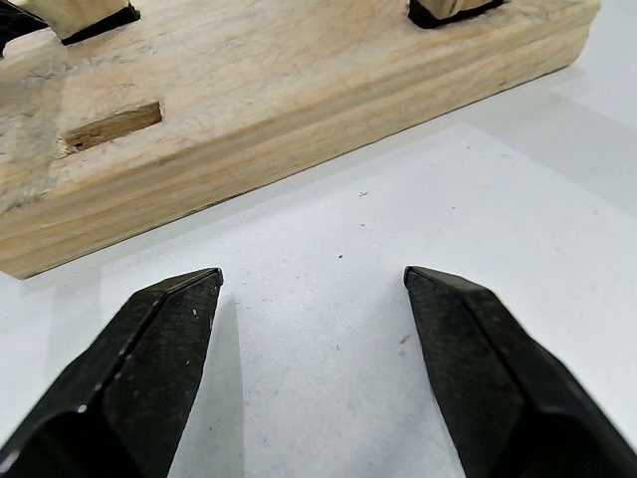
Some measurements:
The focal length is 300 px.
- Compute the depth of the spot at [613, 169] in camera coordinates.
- 0.123 m.
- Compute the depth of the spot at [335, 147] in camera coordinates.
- 0.142 m.
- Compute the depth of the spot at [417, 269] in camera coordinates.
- 0.087 m.
